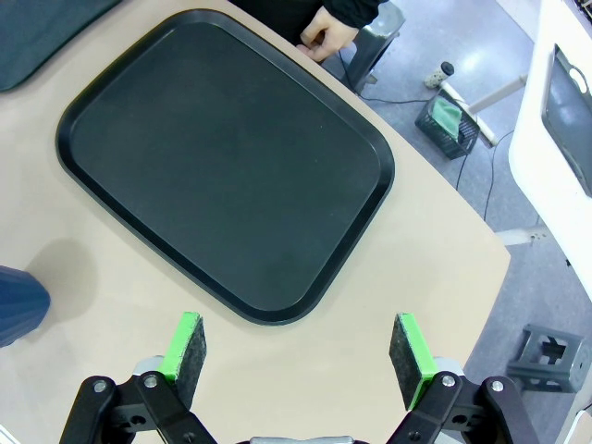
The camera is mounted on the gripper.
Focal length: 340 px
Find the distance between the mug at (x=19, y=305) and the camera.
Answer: Somewhere near 0.202m.
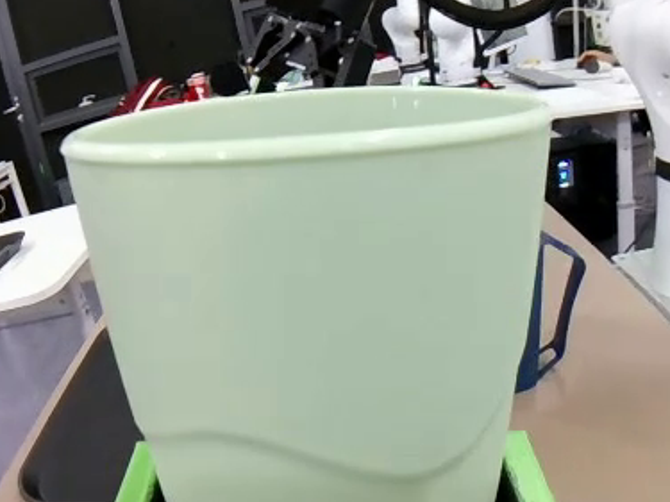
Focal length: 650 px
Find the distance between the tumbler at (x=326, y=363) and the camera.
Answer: Somewhere near 0.078m.
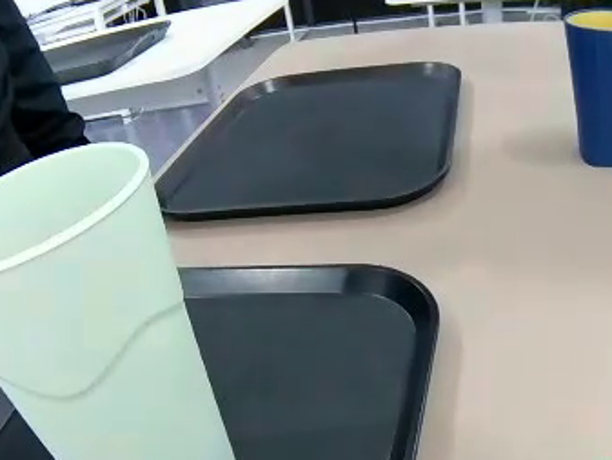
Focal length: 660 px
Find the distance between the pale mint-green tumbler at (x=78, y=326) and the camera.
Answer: Somewhere near 0.190m.
